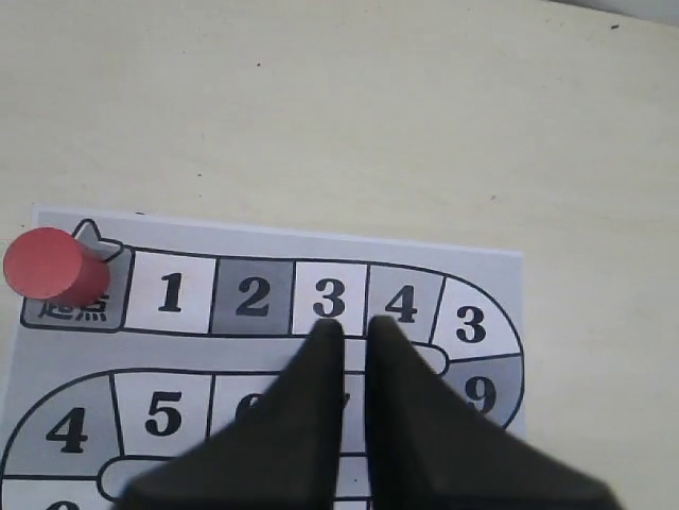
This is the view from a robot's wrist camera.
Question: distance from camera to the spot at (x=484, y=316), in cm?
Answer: 33.2 cm

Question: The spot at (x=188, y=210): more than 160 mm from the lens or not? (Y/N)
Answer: Y

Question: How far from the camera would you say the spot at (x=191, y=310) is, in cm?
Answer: 30.2 cm

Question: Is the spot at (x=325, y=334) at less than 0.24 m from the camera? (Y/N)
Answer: Y

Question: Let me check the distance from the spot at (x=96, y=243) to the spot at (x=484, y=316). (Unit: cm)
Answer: 23.7 cm

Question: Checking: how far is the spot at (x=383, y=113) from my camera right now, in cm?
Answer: 35.3 cm

